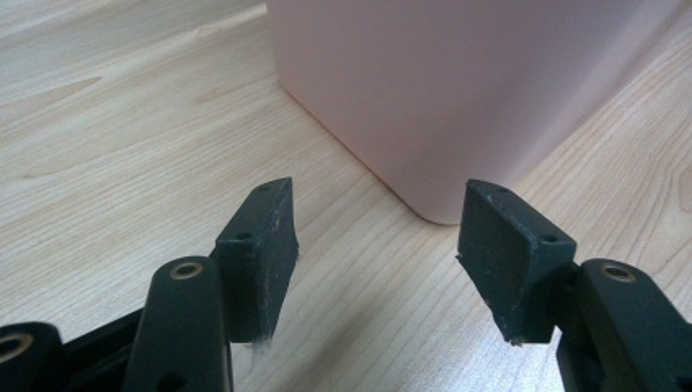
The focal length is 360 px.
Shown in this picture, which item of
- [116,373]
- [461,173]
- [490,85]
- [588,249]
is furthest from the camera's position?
[588,249]

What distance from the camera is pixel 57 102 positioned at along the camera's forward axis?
0.20 meters

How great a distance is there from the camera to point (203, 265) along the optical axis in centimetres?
7.1

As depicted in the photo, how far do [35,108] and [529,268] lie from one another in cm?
25.2

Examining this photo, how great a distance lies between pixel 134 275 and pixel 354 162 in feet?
0.37

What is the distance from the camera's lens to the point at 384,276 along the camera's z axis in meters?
0.15

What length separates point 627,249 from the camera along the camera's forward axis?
171mm

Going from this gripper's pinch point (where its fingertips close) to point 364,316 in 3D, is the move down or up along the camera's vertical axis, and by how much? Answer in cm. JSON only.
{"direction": "down", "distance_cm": 4.1}

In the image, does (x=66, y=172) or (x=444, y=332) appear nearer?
(x=444, y=332)

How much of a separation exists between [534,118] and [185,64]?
206mm

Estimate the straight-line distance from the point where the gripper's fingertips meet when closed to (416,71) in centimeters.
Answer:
5.3

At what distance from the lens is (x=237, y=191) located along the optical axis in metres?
0.17

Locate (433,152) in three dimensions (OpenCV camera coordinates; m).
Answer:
(0.034, -0.017, 0.138)

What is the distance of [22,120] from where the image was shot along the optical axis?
190 mm

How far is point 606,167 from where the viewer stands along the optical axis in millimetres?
199

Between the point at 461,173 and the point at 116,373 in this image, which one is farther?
the point at 461,173

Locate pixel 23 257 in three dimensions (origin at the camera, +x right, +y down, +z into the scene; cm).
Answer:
(-13.6, 2.6, 14.9)

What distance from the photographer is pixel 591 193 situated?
0.19 metres

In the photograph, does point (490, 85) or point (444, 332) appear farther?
point (444, 332)

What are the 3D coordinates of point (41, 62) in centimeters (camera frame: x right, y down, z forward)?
(-18.8, -8.2, 21.7)

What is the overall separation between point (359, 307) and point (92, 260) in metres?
0.12

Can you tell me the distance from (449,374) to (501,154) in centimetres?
8.5

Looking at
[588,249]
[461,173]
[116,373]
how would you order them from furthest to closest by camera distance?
[588,249]
[461,173]
[116,373]

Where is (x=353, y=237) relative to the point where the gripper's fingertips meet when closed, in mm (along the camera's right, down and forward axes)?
(-6, 12, 50)

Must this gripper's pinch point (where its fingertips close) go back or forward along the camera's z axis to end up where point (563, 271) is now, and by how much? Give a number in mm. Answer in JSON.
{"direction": "back", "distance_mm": 39}

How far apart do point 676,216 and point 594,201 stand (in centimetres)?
4.2

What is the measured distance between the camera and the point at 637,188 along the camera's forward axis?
192 mm
